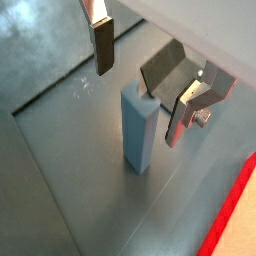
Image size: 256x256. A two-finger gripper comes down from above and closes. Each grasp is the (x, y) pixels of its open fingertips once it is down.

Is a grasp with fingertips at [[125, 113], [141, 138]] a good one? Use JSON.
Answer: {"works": false, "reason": "too_narrow"}

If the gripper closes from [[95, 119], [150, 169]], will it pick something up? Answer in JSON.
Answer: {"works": false, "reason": "slips"}

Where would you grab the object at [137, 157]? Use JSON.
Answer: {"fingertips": [[119, 102], [159, 145]]}

